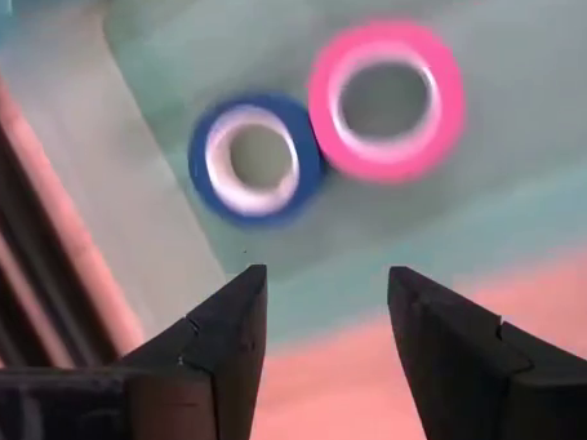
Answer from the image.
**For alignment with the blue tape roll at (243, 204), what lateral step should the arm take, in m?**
left by 0.032 m

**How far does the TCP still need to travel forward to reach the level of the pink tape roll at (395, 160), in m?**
about 0.075 m

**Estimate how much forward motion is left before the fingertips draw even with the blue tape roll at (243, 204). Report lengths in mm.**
about 88 mm

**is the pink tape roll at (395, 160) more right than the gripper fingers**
yes

